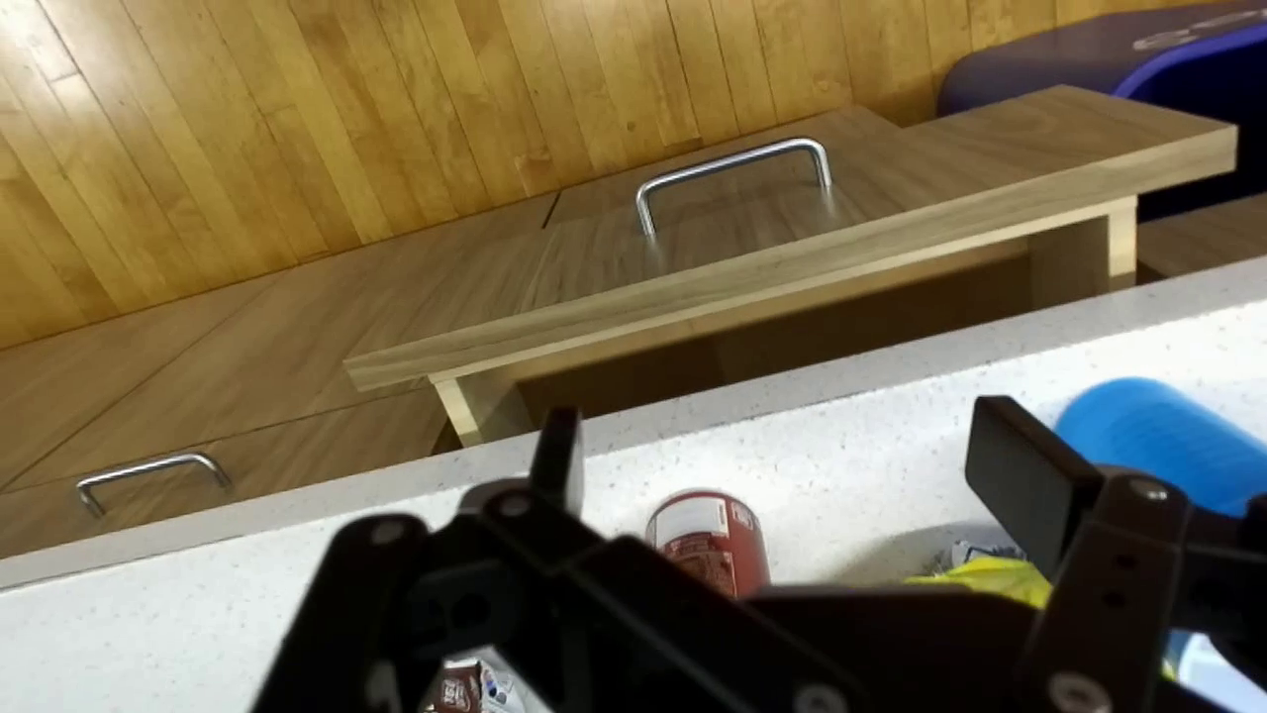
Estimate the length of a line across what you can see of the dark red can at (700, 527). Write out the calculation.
True size ≈ 5.8 cm
Edges: (663, 503), (768, 573)
Size in pixels = √((768 - 663)² + (573 - 503)²) = 126 px
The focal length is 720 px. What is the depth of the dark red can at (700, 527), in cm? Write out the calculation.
Depth = focal length · true size / size in pixels = 720 · 5.8 / 126 = 33.1 cm
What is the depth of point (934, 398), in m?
0.322
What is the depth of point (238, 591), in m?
0.381
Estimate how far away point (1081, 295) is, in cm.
39.7
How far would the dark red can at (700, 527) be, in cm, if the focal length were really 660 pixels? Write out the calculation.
Depth = focal length · true size / size in pixels = 660 · 5.8 / 126 = 30.4 cm
